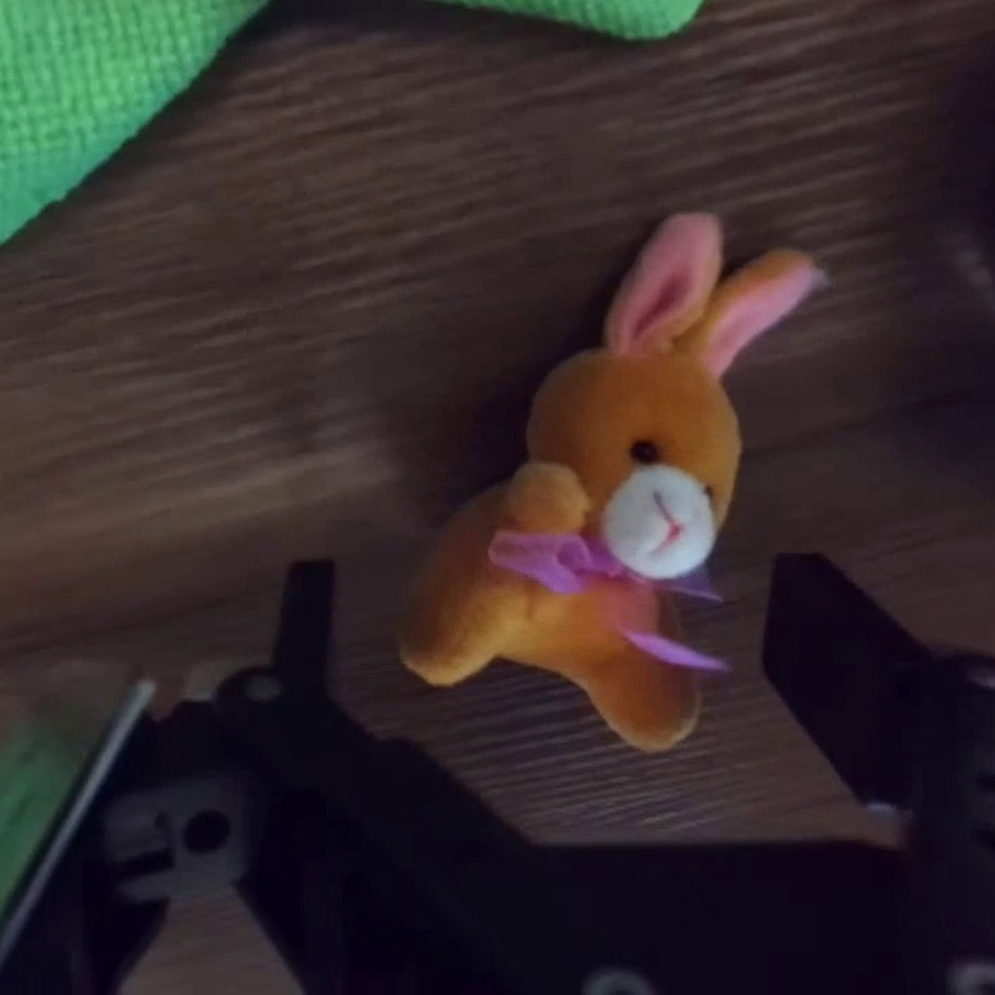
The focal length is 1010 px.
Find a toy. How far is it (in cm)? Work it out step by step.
Position in the image: (594, 471)
Endpoints: (550, 671), (693, 215)
Size in the image = √((693 - 550)² + (671 - 215)²) = 478 px
Real size ≈ 7.9 cm
Depth = focal length × real size / size in the image = 1010 × 7.9 / 478 = 16.7 cm
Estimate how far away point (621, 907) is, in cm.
7.9
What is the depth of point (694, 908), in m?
0.087
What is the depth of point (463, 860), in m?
0.084
